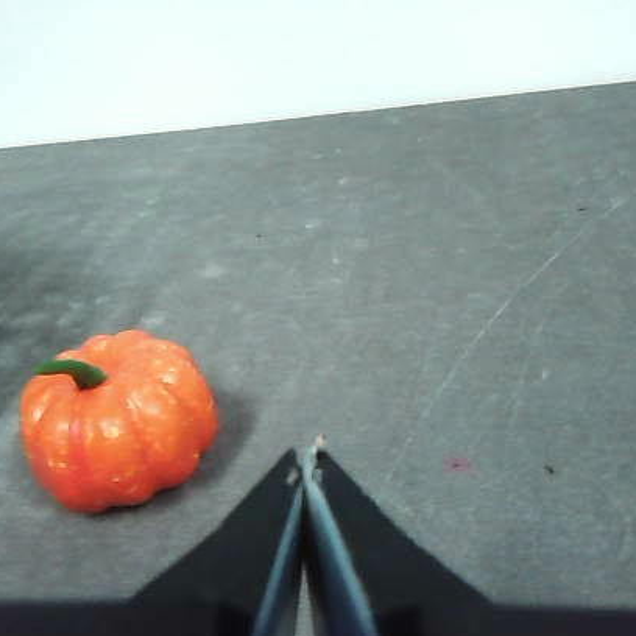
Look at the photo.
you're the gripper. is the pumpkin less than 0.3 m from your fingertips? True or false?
True.
